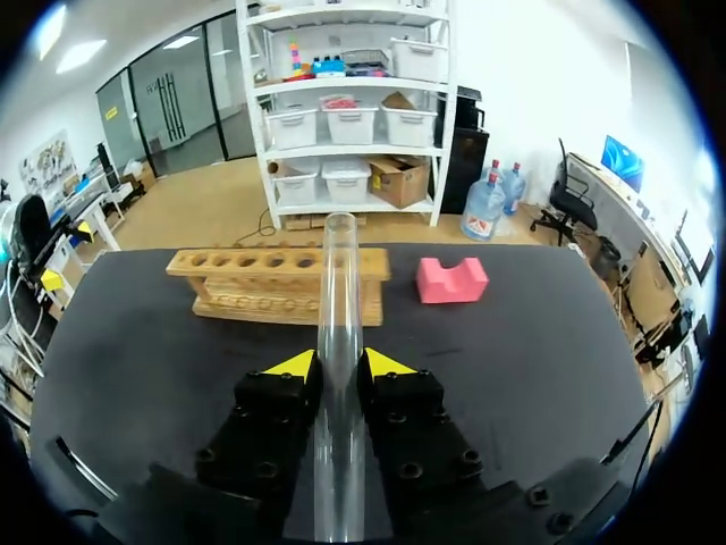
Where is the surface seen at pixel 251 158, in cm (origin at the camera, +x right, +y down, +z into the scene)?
(-132.8, -146.7, 290.1)

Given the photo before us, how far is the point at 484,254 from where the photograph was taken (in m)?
0.34

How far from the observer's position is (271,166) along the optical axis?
1.34 m

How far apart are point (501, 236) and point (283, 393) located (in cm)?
190.8

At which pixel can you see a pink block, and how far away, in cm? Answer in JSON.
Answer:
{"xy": [450, 279], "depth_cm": 28.1}

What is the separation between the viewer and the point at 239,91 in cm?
226.2

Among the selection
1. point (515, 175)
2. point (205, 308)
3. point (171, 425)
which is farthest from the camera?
point (515, 175)

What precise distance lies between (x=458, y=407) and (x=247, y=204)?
217.3cm

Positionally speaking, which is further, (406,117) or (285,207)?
(285,207)

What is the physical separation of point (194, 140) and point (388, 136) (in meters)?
3.10

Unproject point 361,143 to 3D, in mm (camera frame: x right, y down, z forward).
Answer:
(80, -700, 1266)

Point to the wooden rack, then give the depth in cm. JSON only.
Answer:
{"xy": [276, 285], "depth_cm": 28.0}

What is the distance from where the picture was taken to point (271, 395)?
0.07m

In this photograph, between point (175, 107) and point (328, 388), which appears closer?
point (328, 388)

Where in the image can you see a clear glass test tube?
(339,284)

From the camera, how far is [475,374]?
0.698 feet

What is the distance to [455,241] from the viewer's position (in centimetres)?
152.6

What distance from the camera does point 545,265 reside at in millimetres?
326

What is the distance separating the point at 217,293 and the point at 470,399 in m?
0.32

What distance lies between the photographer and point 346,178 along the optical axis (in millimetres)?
1416
